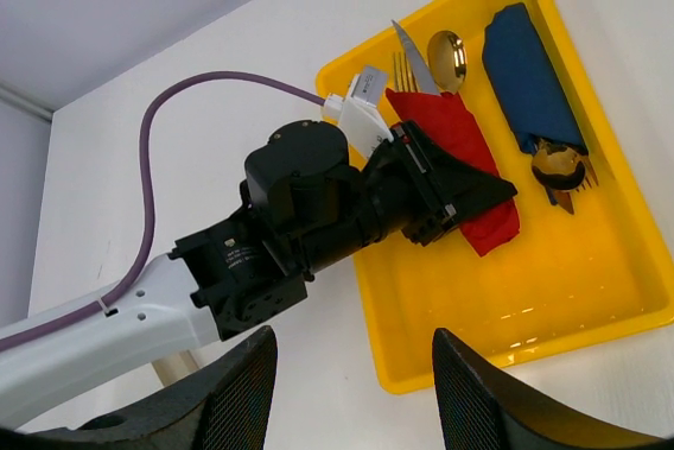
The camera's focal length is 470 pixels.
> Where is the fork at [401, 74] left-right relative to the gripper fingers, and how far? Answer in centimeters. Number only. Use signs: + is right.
+4.6
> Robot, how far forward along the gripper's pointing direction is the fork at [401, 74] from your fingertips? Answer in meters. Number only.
0.414
